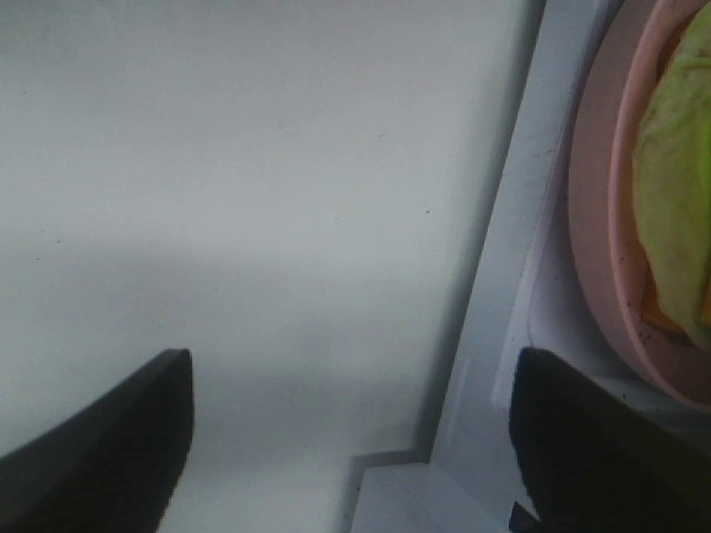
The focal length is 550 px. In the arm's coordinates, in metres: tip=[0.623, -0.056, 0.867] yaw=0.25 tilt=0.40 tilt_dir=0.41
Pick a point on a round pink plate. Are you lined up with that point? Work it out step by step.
Round pink plate: pixel (640, 41)
Where the gripper would land: (235, 242)
Offset right in the image ≈ 0.127 m
Offset up in the image ≈ 0.077 m
Image right, in the arm's axes = (cos(yaw), sin(yaw)) = (cos(0.25), sin(0.25)) = (0.969, 0.247)
Image up, in the arm's axes = (-sin(yaw), cos(yaw)) = (-0.247, 0.969)
Move = offset right × image right + offset up × image up = 0.127 × (0.969, 0.247) + 0.077 × (-0.247, 0.969) = (0.104, 0.106) m
New position = tip + move = (0.623, -0.056) + (0.104, 0.106) = (0.727, 0.050) m
Length of the move = √(0.104² + 0.106²) = 0.148 m
Lined up (within 0.02 m)? 0.148 ≥ 0.02, so no
